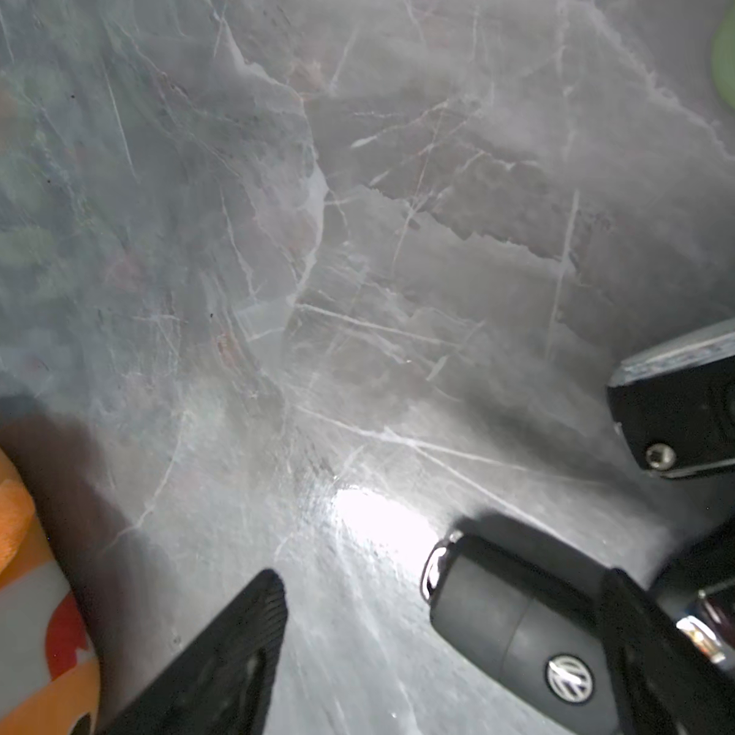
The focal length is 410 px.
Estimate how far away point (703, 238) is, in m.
0.118
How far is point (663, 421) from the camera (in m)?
0.108
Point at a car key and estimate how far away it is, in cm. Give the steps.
Location: (514, 618)
Opposite edges: (496, 681), (563, 581)
Span in pixels = sqrt((563 - 496)^2 + (681 - 581)^2) = 120 px
Physical span: about 3.5 cm
Distance from the camera = focal length * physical span / span in pixels = 410 * 3.5 / 120 = 12.0 cm
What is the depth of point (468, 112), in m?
0.141
